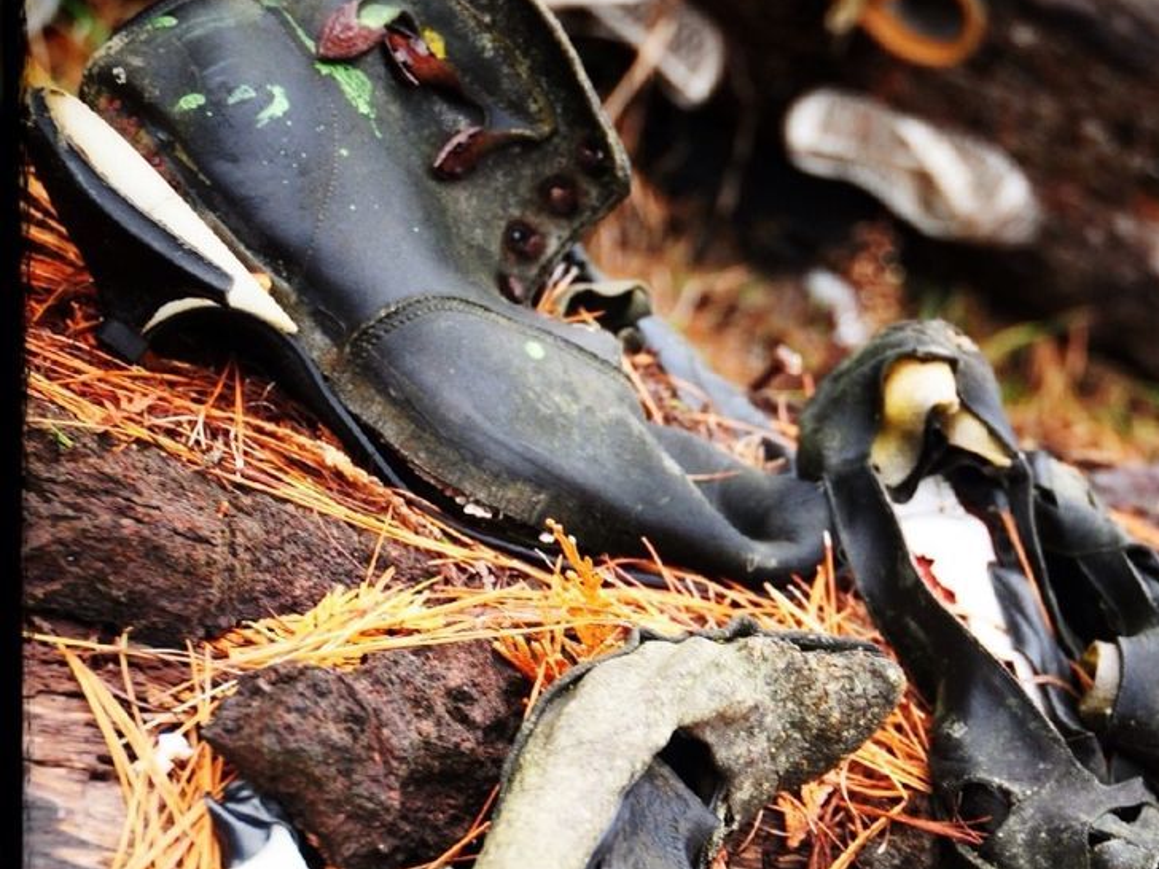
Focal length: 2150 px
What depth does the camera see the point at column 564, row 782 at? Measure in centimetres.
roughly 68.0 centimetres
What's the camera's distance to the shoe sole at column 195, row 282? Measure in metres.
roughly 0.779 metres
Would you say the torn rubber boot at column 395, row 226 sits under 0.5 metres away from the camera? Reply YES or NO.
NO
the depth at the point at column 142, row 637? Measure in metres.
roughly 0.734 metres
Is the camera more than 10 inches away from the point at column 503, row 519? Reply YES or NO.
YES
